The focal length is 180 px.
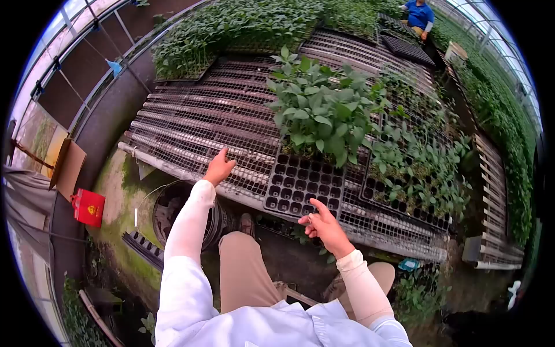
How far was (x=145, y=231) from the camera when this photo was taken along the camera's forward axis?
0.99 m

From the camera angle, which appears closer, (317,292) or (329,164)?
(329,164)

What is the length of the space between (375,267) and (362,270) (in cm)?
22.9

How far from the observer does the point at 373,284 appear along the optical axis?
314 mm

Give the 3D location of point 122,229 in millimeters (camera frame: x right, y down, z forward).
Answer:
(-1229, 411, 963)

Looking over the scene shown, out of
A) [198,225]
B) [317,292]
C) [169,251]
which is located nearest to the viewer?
[169,251]

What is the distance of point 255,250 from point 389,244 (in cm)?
51.4

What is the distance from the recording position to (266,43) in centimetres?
93.7

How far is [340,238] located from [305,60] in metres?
0.56

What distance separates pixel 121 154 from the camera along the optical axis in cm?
122.2

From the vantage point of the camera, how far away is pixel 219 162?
1.628ft

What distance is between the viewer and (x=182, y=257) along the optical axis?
0.26 metres

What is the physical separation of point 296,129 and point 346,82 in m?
0.29

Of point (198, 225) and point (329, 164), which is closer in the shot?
point (198, 225)

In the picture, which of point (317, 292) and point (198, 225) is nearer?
point (198, 225)

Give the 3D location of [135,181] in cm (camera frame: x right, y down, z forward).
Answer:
(-116.4, 3.3, 112.1)

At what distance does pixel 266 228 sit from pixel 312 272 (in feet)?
1.12

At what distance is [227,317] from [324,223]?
0.30m

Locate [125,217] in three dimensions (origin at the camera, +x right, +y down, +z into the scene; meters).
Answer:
(-1.217, 0.319, 1.014)

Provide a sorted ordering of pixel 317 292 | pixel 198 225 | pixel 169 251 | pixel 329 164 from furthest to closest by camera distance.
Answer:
pixel 317 292 > pixel 329 164 > pixel 198 225 > pixel 169 251

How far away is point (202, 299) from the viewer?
206 millimetres

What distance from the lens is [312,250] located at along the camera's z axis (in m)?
0.88

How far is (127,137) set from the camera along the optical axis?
0.92 m
